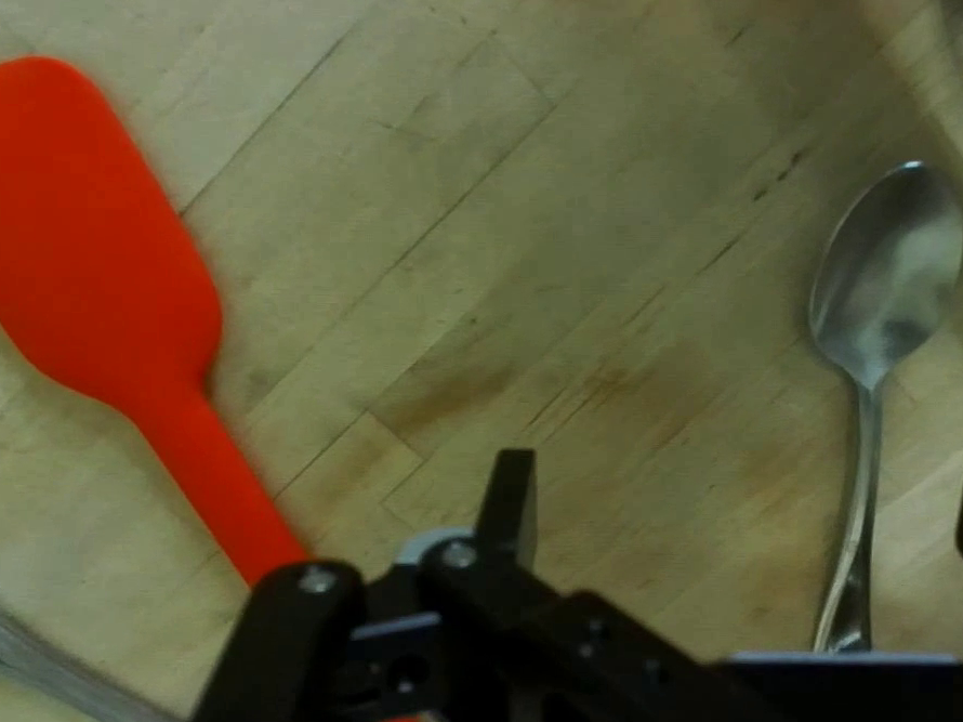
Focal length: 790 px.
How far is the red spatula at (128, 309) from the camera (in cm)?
21.7
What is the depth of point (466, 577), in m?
0.109
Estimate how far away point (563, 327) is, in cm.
22.8
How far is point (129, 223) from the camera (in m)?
0.203
